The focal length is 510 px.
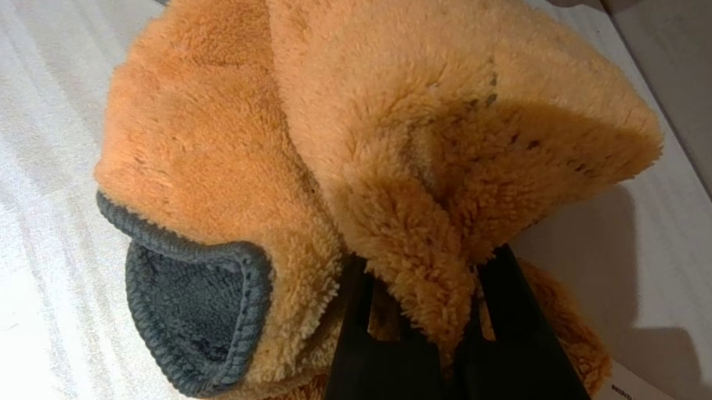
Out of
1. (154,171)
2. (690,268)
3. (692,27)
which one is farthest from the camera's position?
(690,268)

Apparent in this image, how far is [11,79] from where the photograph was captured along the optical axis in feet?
0.53

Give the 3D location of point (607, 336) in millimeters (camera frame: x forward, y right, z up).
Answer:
(155, 80, -44)

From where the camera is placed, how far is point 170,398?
0.14 m

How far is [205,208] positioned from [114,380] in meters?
0.08

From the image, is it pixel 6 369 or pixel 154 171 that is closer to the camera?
pixel 154 171

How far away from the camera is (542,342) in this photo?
0.08 meters

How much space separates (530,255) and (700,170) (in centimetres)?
6.3

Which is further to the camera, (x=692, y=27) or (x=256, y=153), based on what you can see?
(x=692, y=27)

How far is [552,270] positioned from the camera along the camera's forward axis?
157mm

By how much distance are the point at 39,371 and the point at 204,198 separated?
0.284ft

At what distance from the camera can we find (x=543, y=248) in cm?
15.9

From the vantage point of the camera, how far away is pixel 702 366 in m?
0.15

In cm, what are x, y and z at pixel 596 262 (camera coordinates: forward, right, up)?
(15.9, 7.8, -2.0)

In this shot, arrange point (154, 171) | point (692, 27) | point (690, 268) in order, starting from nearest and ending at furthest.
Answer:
point (154, 171)
point (692, 27)
point (690, 268)

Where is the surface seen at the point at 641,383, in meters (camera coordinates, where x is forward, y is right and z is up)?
(0.152, 0.090, -0.058)

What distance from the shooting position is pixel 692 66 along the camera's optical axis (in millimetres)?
143

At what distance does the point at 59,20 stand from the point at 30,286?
0.08 meters

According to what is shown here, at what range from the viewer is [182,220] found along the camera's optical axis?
0.10 meters

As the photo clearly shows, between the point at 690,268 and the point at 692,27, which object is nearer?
the point at 692,27

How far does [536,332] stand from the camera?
0.08m
